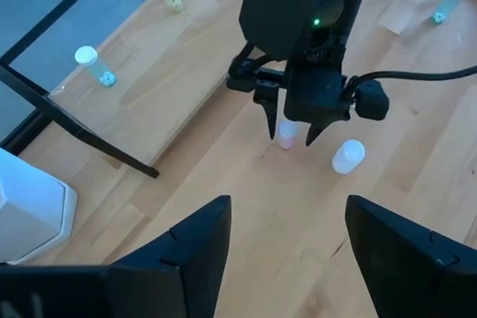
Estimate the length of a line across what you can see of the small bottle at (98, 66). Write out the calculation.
Real size ≈ 6.3 cm
Endpoints: (79, 49), (115, 81)
Apparent size = √((115 − 79)² + (81 − 49)²) = 48 px
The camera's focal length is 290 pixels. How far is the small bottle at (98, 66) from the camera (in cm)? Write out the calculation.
Distance = focal length × real size ÷ apparent size = 290 × 6.3 ÷ 48 = 38.1 cm
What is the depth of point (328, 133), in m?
0.447
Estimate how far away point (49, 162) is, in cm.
44.1
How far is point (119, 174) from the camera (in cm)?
43.4
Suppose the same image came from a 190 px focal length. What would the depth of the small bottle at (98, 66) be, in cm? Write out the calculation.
Distance = focal length × real size ÷ apparent size = 190 × 6.3 ÷ 48 = 24.9 cm
